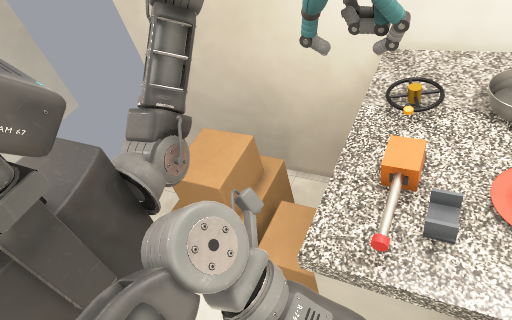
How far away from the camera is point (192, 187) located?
1.449m

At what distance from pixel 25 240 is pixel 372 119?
0.881 metres

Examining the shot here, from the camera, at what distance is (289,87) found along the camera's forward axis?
5.517 ft

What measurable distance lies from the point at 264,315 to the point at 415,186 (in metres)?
0.641

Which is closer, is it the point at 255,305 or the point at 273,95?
the point at 255,305

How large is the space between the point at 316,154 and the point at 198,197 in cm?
72.5

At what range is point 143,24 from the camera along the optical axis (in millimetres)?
1797

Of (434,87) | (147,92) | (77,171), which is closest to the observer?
(77,171)

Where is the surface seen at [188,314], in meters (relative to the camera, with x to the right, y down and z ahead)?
(-0.048, 0.110, 0.264)

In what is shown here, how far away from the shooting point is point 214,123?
2120 mm

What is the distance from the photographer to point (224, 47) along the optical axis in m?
1.679

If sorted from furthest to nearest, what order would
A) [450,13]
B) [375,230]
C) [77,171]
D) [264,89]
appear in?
[264,89] > [450,13] > [375,230] > [77,171]

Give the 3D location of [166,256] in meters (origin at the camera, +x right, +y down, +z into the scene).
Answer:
(-0.065, 0.070, 0.267)

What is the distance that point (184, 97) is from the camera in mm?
686

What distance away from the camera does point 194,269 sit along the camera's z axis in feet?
0.885

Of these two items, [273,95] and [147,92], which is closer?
[147,92]

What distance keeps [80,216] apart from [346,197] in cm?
57.9

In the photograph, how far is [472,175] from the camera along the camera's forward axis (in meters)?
0.839

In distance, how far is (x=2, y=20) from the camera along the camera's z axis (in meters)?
2.583

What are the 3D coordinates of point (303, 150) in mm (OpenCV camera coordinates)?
(250, -50, 1952)

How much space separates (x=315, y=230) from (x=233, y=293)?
566 mm

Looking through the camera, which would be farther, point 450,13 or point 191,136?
point 191,136

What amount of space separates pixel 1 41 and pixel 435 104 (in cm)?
286.8
